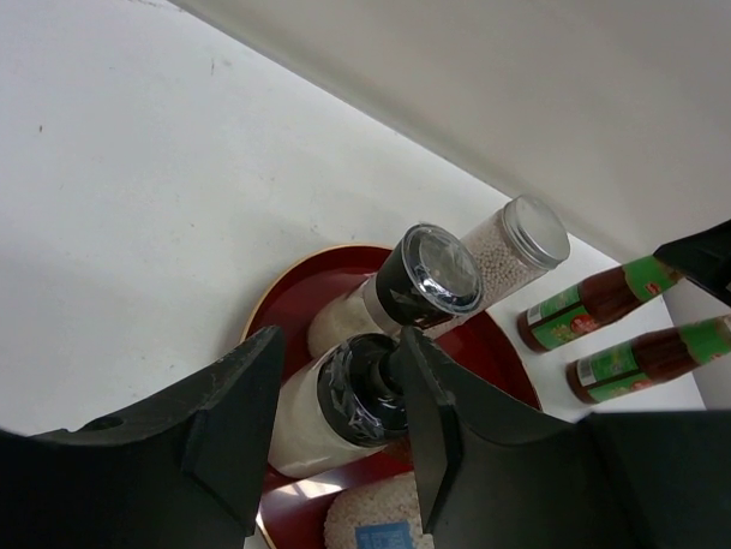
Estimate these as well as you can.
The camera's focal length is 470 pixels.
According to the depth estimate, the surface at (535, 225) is 13.2 inches from the camera.
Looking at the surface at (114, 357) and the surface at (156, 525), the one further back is the surface at (114, 357).
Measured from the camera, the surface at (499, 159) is 26.0 inches away.
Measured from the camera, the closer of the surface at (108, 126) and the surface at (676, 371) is the surface at (108, 126).
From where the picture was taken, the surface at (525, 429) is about 2.6 inches away.
